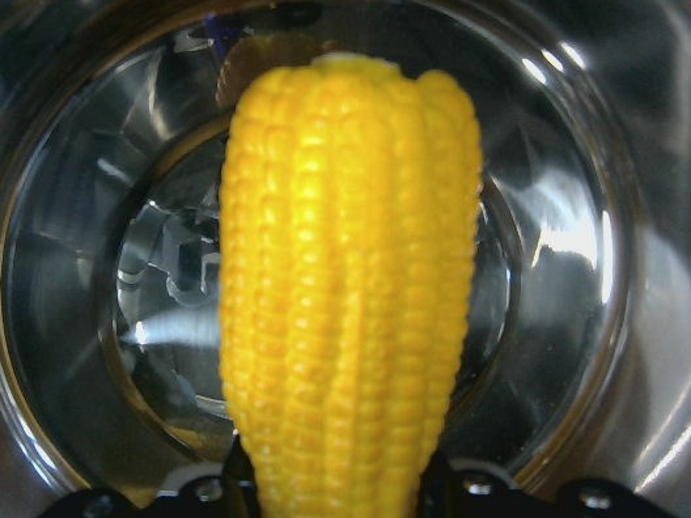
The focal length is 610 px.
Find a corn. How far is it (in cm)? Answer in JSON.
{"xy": [348, 190], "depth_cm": 10.8}
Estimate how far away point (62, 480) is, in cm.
17.6
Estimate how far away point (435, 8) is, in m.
0.157
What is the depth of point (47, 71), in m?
0.138
